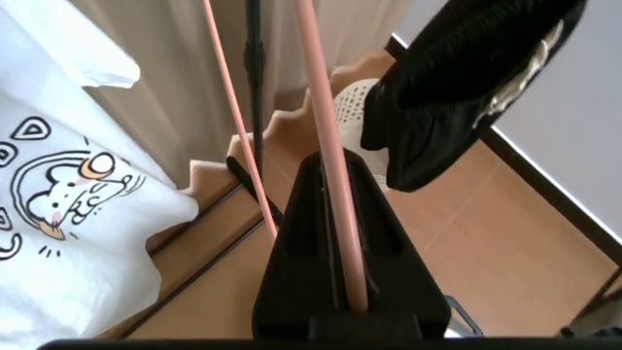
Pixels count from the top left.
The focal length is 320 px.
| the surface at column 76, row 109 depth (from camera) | 0.42 meters |
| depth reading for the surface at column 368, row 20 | 1.25 meters |
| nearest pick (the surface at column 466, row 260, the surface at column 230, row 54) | the surface at column 230, row 54 |
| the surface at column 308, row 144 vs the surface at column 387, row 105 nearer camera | the surface at column 387, row 105 |
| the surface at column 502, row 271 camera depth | 1.26 meters |
